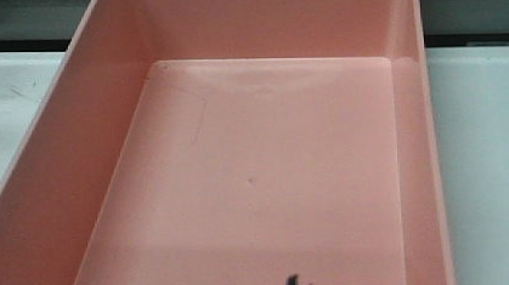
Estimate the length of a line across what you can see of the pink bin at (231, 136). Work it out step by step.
Physical size ≈ 23.5 cm
Edge pixels: (11, 167), (437, 167)
Size in pixels = 437 - 11 = 426 px
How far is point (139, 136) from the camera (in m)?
0.487
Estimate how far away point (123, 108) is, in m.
0.487
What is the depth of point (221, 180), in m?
0.449
